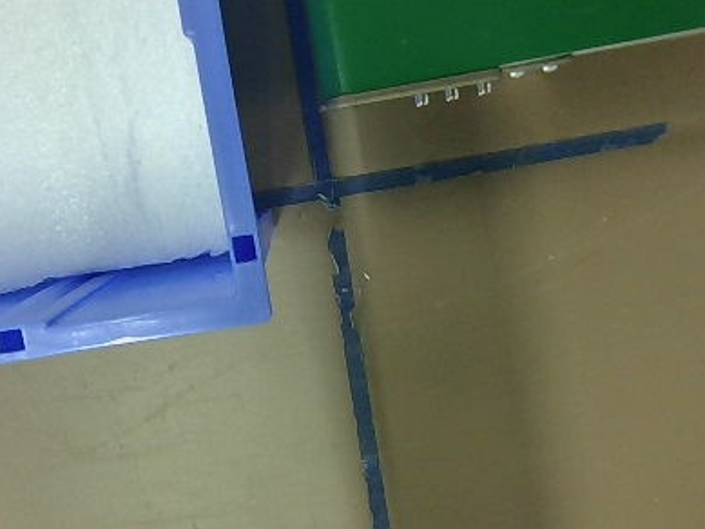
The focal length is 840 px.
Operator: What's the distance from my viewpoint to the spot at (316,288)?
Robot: around 46.5 centimetres
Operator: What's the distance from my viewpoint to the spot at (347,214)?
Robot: around 46.0 centimetres
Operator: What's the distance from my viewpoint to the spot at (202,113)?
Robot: around 41.7 centimetres
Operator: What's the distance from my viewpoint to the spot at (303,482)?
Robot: around 47.9 centimetres
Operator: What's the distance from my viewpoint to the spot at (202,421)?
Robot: around 47.1 centimetres
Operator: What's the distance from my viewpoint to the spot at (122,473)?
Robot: around 47.2 centimetres
